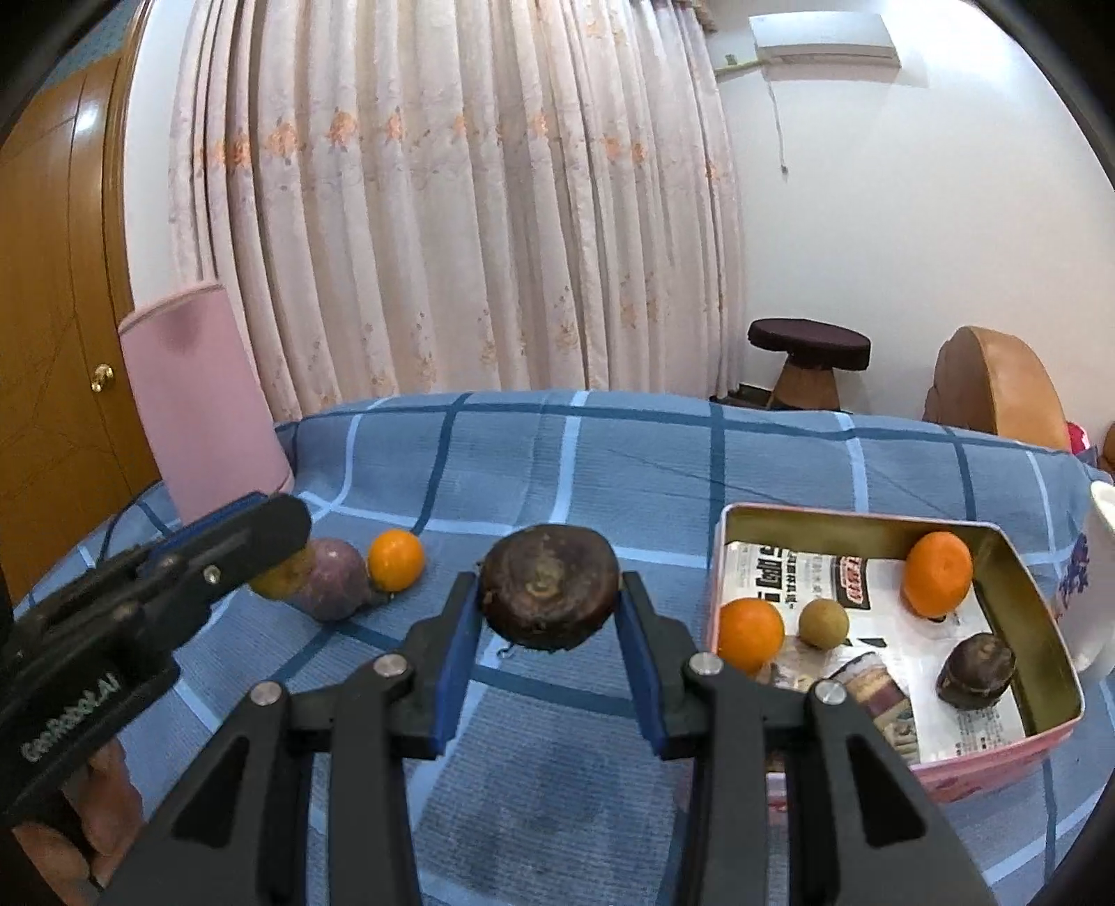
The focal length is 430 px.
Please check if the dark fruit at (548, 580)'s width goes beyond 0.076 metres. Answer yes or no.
no
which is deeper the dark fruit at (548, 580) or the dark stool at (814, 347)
dark stool
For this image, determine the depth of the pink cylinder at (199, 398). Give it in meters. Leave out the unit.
0.271
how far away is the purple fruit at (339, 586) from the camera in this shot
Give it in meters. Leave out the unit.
0.215
